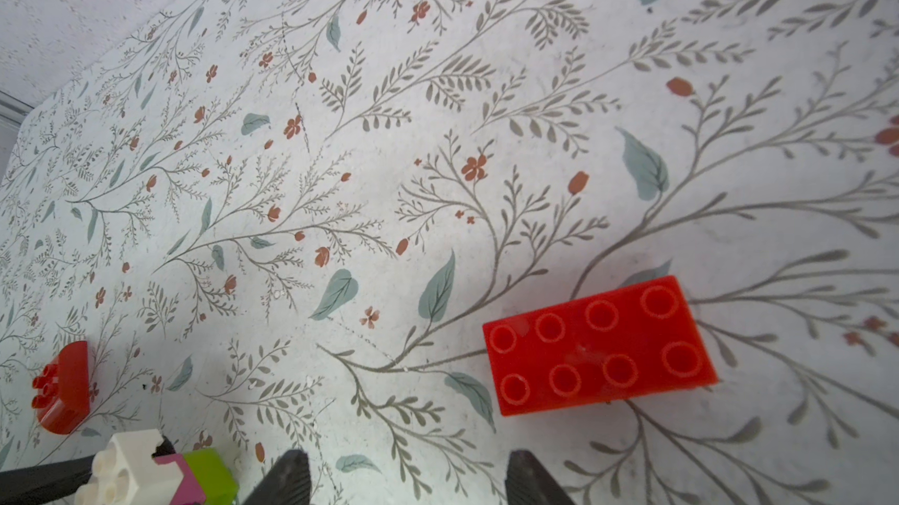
how much to nudge the hand left or right for the red studded plastic brick @ (614, 345)

Should be 6.5 centimetres to the right.

how far ahead along the gripper direction is the red studded plastic brick @ (614, 345)

Approximately 2.7 centimetres.

Looking at this wrist-camera photo, should the end effector go up or down to be pointed right at the red studded plastic brick @ (614, 345)?

It has to go up to point at the red studded plastic brick @ (614, 345).

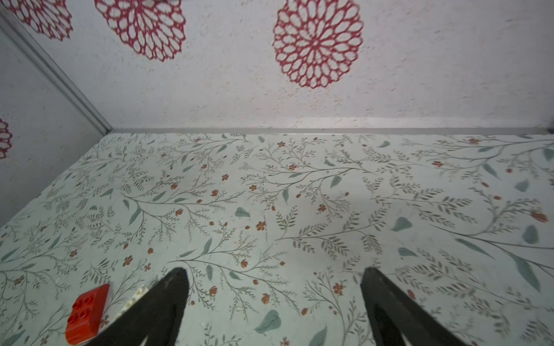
how much to nudge the hand left or right for the red studded plastic brick

Should be 26.6 centimetres to the left.

how far ahead along the gripper direction is the red studded plastic brick

Approximately 8.7 centimetres.

Looking at this wrist-camera photo, should the end effector go up or down to be pointed right at the red studded plastic brick?

It has to go down to point at the red studded plastic brick.

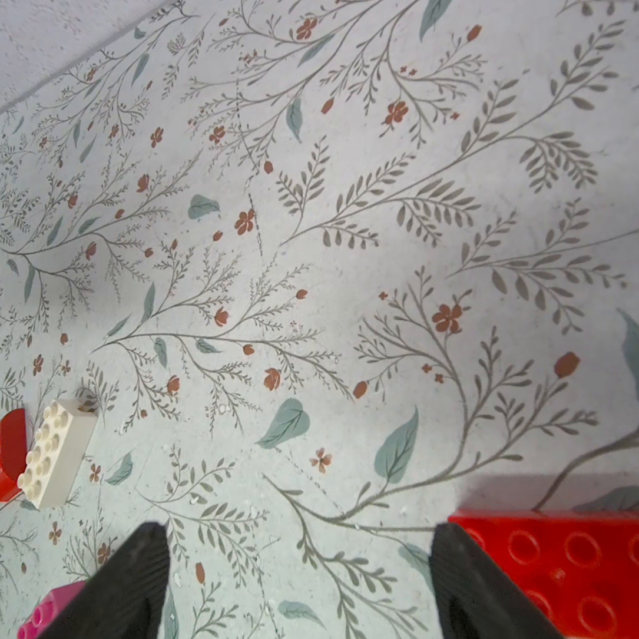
how much to nudge the hand left or right for the red studded plastic brick @ (2, 449)

Should be 24.0 centimetres to the left.

how far ahead along the gripper direction is the red studded plastic brick @ (2, 449)

Approximately 17.7 centimetres.

